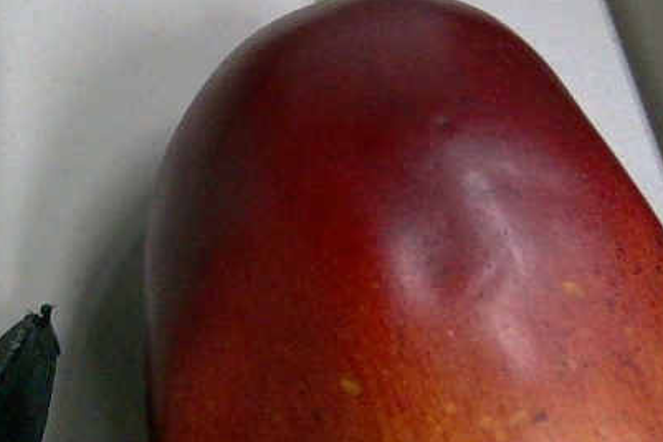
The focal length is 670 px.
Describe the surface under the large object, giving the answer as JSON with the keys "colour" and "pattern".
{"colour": "pale grey or off-white", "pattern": "plain"}
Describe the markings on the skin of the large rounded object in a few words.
small yellowish and dark specks
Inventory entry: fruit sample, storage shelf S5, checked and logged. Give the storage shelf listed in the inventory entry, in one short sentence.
The storage shelf listed is S5.
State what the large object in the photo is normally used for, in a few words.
eating, as food
